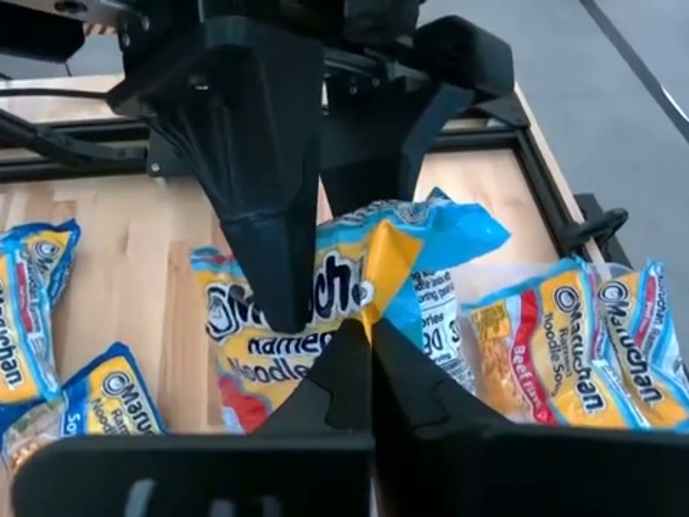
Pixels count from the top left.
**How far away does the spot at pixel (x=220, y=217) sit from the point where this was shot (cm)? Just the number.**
12.9

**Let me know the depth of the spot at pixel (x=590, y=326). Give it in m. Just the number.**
0.341

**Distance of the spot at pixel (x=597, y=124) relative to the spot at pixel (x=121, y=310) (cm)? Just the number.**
194.5

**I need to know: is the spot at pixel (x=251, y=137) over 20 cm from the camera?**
No

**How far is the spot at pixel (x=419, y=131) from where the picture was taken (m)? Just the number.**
0.163

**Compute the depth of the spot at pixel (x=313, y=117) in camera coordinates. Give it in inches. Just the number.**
4.6

